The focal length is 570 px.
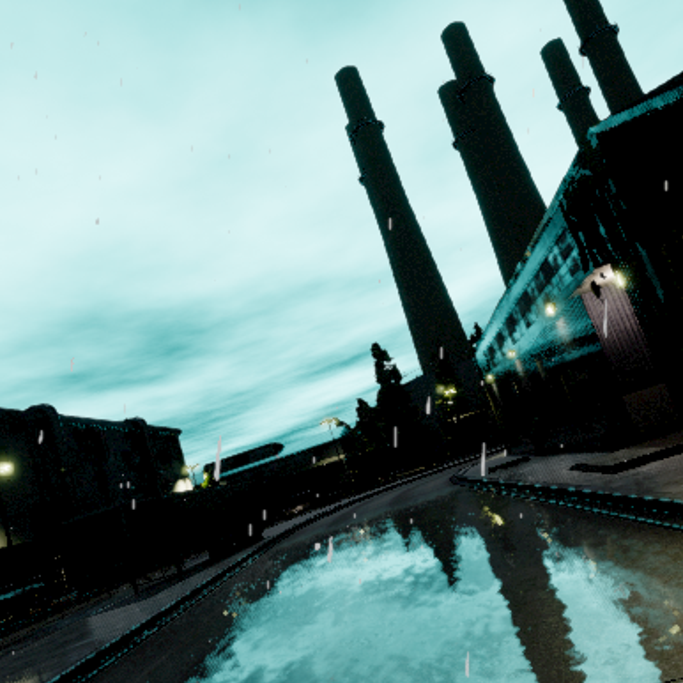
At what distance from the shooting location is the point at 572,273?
18.8m

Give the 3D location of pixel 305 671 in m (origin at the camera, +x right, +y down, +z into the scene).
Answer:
(-0.47, 4.29, 6.94)

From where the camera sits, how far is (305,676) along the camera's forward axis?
6.73 m

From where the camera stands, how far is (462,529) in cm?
1456

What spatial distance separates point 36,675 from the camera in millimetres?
11275

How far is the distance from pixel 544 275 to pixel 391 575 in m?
14.1

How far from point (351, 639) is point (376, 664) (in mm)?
1420

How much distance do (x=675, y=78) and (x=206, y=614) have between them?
17.2 meters

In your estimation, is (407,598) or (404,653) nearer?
(404,653)

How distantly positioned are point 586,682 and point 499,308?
86.2 feet

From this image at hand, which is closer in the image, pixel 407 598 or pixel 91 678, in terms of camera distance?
pixel 407 598

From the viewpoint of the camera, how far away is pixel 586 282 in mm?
16553

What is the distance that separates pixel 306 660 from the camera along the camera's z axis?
24.2ft

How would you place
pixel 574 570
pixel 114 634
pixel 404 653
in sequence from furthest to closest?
1. pixel 114 634
2. pixel 574 570
3. pixel 404 653

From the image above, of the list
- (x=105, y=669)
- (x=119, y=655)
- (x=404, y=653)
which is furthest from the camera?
(x=119, y=655)

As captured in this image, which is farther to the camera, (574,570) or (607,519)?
(607,519)

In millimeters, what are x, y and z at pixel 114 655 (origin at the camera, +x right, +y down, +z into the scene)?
(-5040, 6990, 11806)

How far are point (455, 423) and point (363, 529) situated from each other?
1991 inches

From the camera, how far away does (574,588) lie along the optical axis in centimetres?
698

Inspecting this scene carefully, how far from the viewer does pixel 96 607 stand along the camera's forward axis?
85.2 feet

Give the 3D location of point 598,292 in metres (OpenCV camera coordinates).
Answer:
(7.31, -1.28, 16.50)

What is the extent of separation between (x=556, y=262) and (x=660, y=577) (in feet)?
49.2

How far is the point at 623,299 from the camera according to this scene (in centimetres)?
1800
